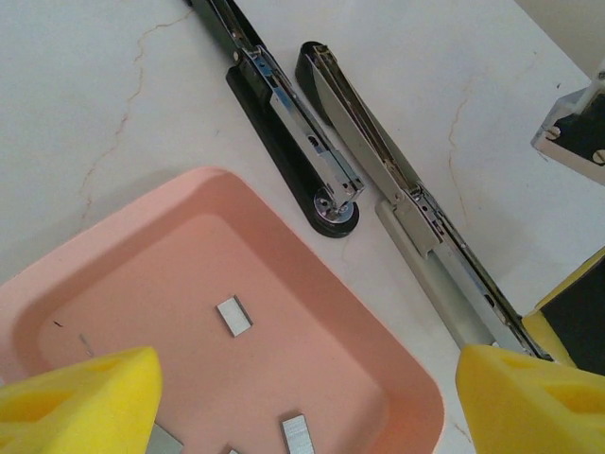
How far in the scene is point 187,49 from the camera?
284 mm

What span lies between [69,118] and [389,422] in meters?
0.27

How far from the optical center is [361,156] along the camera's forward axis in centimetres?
27.0

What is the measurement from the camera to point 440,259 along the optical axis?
25.5 centimetres

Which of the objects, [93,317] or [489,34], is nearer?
[93,317]

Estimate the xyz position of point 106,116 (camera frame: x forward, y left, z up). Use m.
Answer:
(0.241, 0.128, 0.071)

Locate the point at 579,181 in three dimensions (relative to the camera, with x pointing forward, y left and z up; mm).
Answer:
(357, -268, 44)

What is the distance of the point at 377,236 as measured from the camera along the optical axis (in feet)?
0.86

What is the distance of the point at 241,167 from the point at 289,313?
103 mm

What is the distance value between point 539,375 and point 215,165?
21.7 centimetres

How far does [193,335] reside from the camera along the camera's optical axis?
0.20 metres

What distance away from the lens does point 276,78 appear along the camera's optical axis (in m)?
0.26

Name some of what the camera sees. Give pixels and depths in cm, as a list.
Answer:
- pink tray [284, 260]: 21.3 cm

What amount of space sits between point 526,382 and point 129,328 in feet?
0.60

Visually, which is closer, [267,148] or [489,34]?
[267,148]

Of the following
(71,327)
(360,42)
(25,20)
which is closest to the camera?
(71,327)

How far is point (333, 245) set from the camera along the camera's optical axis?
249mm

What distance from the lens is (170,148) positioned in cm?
24.4
